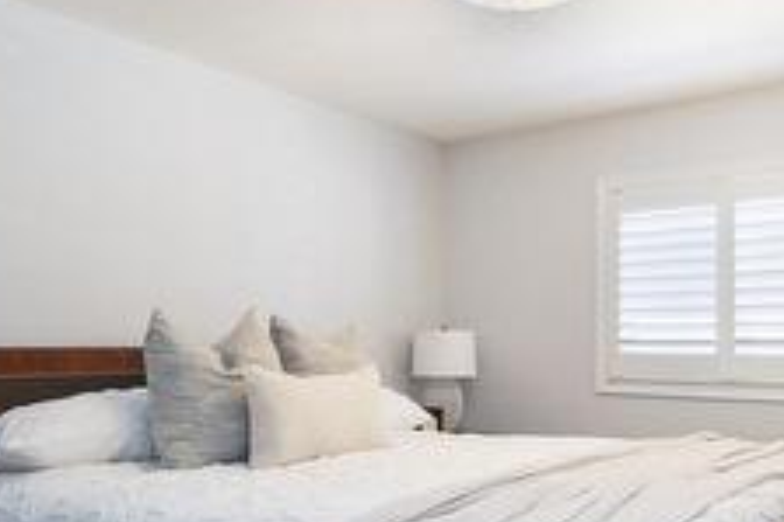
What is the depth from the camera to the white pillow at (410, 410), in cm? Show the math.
Edge pixels: (384, 421), (439, 421)
Real size parallel to the image plane: about 22.5 cm
Size in pixels = 439 - 384 = 55 px
Focal length: about 860 px
Depth = focal length * real size / size in pixels = 860 * 22.5 / 55 = 351.8 cm
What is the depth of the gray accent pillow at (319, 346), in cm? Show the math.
Edge pixels: (273, 343), (371, 360)
Real size parallel to the image plane: about 36.2 cm
Size in pixels = sqrt((371 - 273)^2 + (360 - 343)^2) = 99 px
Depth = focal length * real size / size in pixels = 860 * 36.2 / 99 = 314.5 cm
